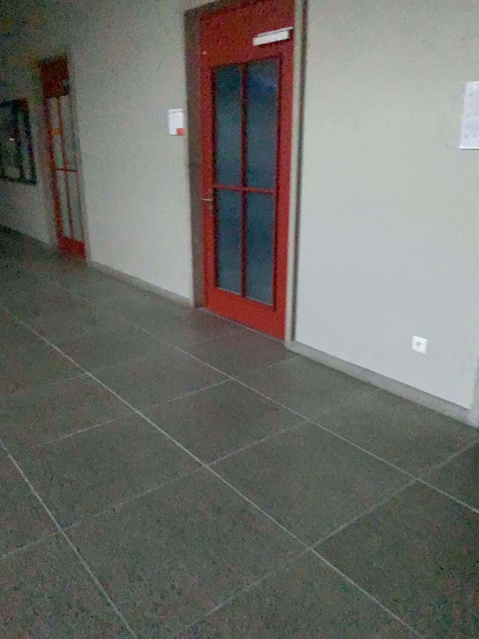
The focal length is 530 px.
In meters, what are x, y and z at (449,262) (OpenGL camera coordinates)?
(1.11, 0.27, -2.79)

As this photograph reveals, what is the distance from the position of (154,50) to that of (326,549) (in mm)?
4224

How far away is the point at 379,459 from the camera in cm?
252

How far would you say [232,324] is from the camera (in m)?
4.40

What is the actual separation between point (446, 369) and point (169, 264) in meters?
2.82

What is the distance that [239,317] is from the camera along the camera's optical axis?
441 centimetres

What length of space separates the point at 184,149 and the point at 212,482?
121 inches

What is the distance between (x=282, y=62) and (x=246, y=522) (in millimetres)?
2884

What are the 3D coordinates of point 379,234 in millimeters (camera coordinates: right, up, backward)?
(828, 458, -3113)

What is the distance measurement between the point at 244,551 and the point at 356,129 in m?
2.35

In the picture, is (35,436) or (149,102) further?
(149,102)

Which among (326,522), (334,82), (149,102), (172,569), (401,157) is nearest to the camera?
(172,569)

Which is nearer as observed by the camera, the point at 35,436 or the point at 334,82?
the point at 35,436

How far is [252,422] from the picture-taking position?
2.86 meters

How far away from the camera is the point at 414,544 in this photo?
78.5 inches

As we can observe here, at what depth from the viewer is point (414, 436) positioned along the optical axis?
271cm

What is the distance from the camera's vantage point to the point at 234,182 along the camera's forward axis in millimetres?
4184

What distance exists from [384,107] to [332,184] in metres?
0.56

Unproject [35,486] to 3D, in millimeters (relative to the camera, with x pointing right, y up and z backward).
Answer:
(-893, -764, -2322)

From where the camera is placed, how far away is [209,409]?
2994mm

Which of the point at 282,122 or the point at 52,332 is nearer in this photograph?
the point at 282,122

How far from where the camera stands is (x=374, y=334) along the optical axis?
3287mm

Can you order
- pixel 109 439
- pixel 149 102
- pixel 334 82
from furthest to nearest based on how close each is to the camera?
pixel 149 102 → pixel 334 82 → pixel 109 439
